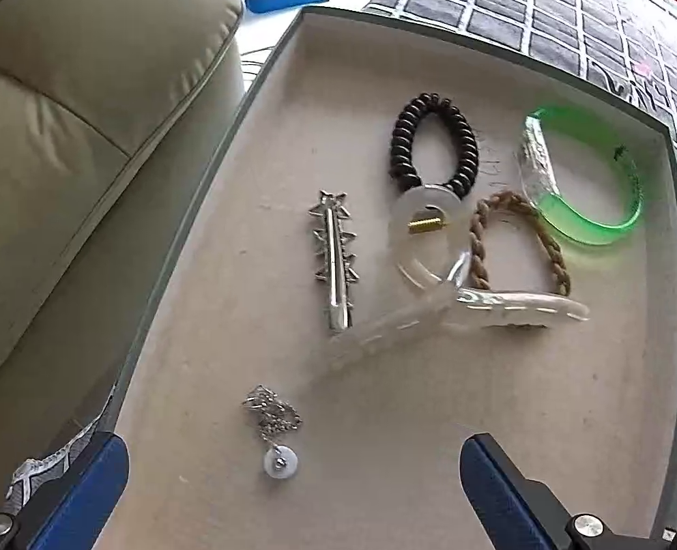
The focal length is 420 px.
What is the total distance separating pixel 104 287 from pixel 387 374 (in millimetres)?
442

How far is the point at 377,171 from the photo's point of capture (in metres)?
0.187

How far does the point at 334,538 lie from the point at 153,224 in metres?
0.453

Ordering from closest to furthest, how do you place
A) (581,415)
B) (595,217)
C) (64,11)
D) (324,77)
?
(581,415) → (595,217) → (324,77) → (64,11)

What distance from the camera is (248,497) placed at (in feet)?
0.458

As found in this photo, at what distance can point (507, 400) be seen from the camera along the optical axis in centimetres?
15.4

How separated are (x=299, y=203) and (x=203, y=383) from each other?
0.086m

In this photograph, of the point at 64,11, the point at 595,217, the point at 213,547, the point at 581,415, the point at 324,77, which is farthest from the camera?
the point at 64,11

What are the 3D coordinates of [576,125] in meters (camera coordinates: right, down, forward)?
(0.132, -0.084, 0.196)

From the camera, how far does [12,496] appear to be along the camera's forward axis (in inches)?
6.99

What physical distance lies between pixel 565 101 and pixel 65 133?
0.394 metres

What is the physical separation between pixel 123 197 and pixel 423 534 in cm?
42.7

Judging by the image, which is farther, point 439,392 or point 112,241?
point 112,241

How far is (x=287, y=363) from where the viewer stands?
0.157m

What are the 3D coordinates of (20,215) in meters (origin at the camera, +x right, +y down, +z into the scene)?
(-0.293, -0.065, 0.309)

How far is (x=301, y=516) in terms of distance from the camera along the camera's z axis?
138 mm

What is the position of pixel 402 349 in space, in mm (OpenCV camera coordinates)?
(25, 28, 159)

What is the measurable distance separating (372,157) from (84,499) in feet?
0.569

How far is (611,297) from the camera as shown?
0.170m

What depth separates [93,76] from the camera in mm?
319

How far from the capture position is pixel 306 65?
20.5 cm

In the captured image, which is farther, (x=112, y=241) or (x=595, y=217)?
(x=112, y=241)

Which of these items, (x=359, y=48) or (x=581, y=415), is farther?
(x=359, y=48)
